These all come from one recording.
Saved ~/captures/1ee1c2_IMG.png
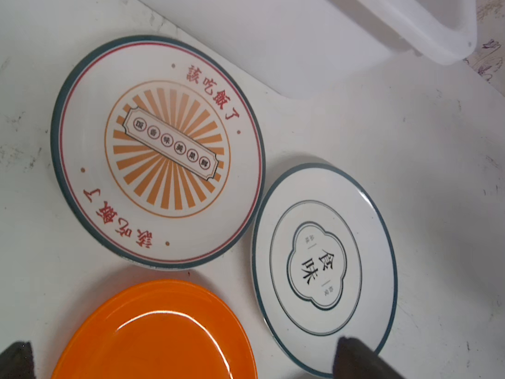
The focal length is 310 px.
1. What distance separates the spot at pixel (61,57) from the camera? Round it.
about 22 cm
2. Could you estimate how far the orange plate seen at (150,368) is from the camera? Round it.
about 22 cm
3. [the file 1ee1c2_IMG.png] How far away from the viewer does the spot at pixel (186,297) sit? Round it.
about 23 cm
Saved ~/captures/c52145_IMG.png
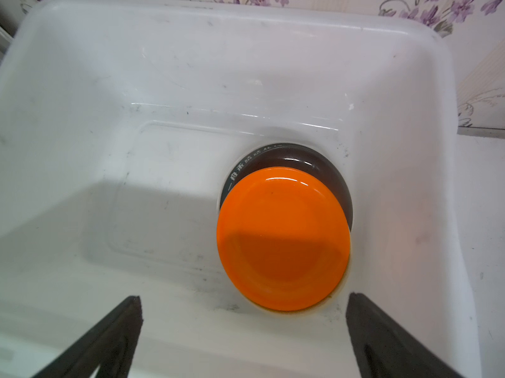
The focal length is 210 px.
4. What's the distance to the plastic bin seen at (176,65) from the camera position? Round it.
about 27 cm
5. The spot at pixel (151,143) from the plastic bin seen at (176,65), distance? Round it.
about 12 cm
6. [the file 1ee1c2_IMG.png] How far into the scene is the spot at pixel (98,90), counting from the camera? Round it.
about 22 cm
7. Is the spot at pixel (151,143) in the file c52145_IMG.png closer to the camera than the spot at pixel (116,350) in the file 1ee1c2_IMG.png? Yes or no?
no
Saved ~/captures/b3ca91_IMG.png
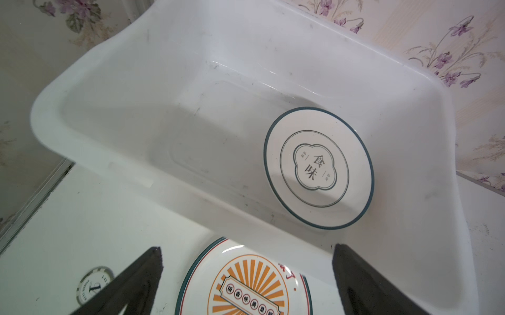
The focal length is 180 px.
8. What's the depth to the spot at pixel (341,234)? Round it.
about 30 cm
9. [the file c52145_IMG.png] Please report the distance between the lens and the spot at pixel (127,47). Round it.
about 25 cm
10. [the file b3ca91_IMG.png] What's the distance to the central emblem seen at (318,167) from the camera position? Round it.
about 28 cm
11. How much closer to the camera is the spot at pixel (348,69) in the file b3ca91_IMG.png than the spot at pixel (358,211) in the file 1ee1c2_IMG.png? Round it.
7 cm
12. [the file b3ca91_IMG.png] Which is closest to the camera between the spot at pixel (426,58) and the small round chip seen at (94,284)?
the small round chip seen at (94,284)
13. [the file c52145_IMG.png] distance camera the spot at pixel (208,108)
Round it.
about 34 cm
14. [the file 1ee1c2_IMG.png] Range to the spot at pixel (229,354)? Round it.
about 25 cm
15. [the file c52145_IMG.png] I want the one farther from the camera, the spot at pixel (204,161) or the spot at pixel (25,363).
the spot at pixel (204,161)
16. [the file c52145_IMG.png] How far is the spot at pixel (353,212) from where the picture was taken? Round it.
about 29 cm
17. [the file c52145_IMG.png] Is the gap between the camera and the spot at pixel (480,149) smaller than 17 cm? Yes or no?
no
